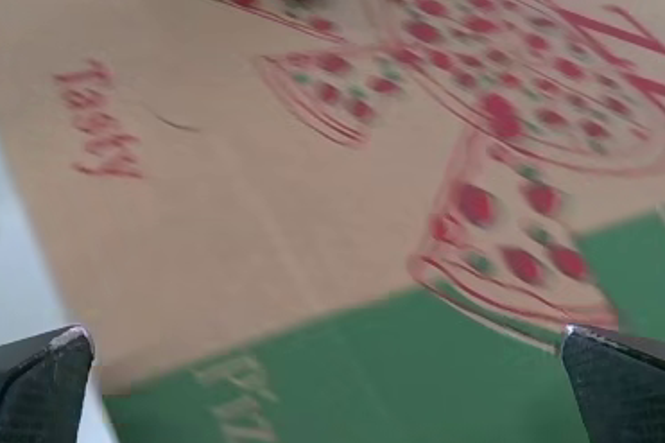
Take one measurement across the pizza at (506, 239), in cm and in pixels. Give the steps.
Real size ≈ 4.0 cm
Edge pixels: (435, 204), (596, 284)
Size in pixels = √((596 - 435)² + (284 - 204)²) = 180 px
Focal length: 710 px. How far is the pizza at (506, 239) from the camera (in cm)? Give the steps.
Distance = focal length × real size / size in pixels = 710 × 4.0 / 180 = 15.8 cm
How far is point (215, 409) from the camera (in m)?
0.12
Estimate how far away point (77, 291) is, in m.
0.13
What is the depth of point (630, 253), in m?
0.17
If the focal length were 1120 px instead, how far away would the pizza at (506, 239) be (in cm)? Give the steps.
Distance = focal length × real size / size in pixels = 1120 × 4.0 / 180 = 24.9 cm
